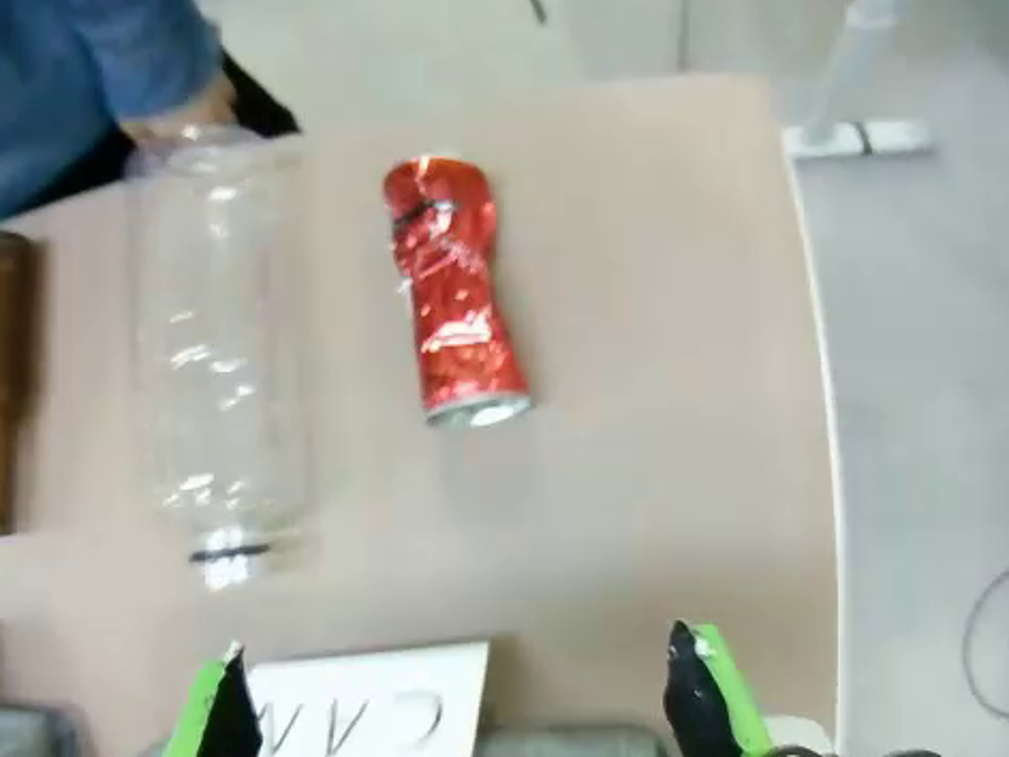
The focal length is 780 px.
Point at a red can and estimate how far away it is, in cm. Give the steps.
Position in the image: (456, 287)
Opposite edges: (431, 156), (481, 427)
Span in the image = √((481 − 431)² + (427 − 156)²) = 276 px
Physical span ≈ 13.7 cm
Distance from the camera = focal length × physical span / span in the image = 780 × 13.7 / 276 = 38.7 cm
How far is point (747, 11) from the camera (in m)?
1.031
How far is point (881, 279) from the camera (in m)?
0.993
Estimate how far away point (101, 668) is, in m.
0.410
